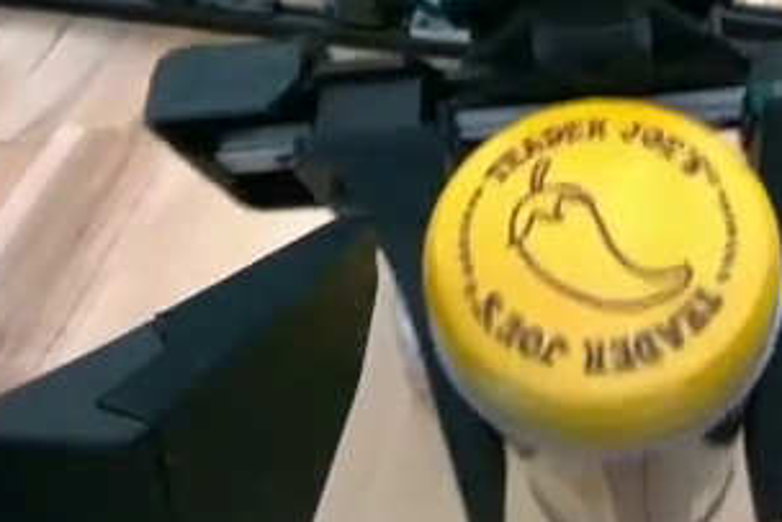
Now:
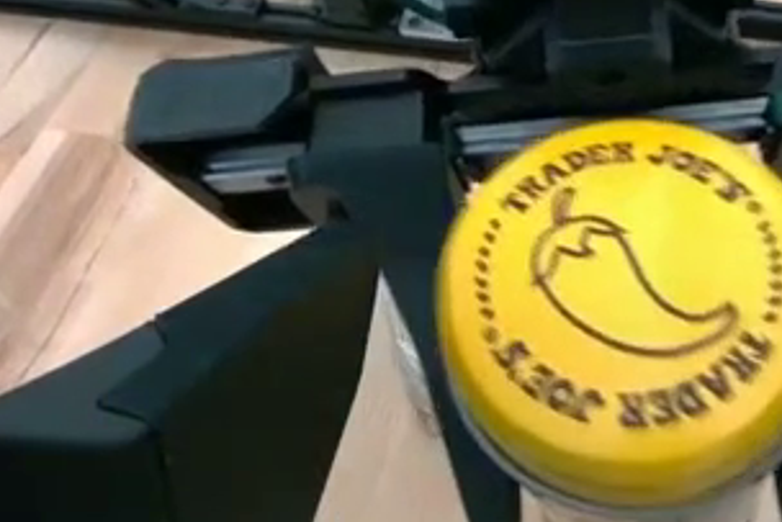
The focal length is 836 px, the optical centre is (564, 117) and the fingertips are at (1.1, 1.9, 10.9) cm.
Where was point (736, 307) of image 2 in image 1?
[692, 266]
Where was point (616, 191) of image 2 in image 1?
[588, 163]
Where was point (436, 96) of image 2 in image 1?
[434, 83]
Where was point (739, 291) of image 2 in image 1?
[696, 253]
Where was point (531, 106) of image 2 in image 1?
[521, 92]
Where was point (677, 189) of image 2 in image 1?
[644, 161]
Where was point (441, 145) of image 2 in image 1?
[437, 127]
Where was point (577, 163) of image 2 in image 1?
[554, 137]
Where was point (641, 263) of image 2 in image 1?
[608, 226]
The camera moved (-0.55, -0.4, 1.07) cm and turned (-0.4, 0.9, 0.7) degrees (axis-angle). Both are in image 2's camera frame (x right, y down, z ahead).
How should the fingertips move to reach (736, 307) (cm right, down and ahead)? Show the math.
In image 1: (692, 266)
Lens distortion: small
Corrected for the turn = (692, 266) rotated by (0.4, -0.9, -0.7) degrees = (680, 258)
Shift in x = 680 - 736 = -56 px
Pixels from centre = 680 - 564 = 116 px
Depth = (focal length · move right - pixels from centre · move ahead) / shift = (836 · (-0.55) - 116 · 1.07) / (-56) = (-459.8 - 124.12) / (-56) = -583.92 / (-56) = 10.4 cm
Right of the camera = (x - centre x) · depth / focal length = (736 - 564) · 10.4 / 836 = 2.1 cm
Down from the camera = (y - centre y) · depth / focal length = (307 - 117) · 10.4 / 836 = 2.4 cm
Offset = (right, down, depth) - fingertips = (2.1, 2.4, 10.4) - (1.1, 1.9, 10.9) = (1.0, 0.5, -0.5) cm
Would closing now pinch that exact spot? yes
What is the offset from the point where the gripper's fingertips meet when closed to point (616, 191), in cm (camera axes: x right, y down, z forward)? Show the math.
In image 1: (588, 163)
Lens distortion: small
Corrected for the turn = (588, 163) rotated by (0.4, -0.9, -0.7) degrees = (575, 157)
Shift in x = 575 - 616 = -41 px
Pixels from centre = 575 - 564 = 11 px
Depth = (focal length · move right - pixels from centre · move ahead) / shift = (836 · (-0.55) - 11 · 1.07) / (-41) = (-459.8 - 11.77) / (-41) = -471.57 / (-41) = 11.5 cm
Right of the camera = (x - centre x) · depth / focal length = (616 - 564) · 11.5 / 836 = 0.7 cm
Down from the camera = (y - centre y) · depth / focal length = (191 - 117) · 11.5 / 836 = 1.0 cm
Offset = (right, down, depth) - fingertips = (0.7, 1.0, 11.5) - (1.1, 1.9, 10.9) = (-0.4, -0.9, 0.6) cm
Would closing now pinch that exact spot? maybe
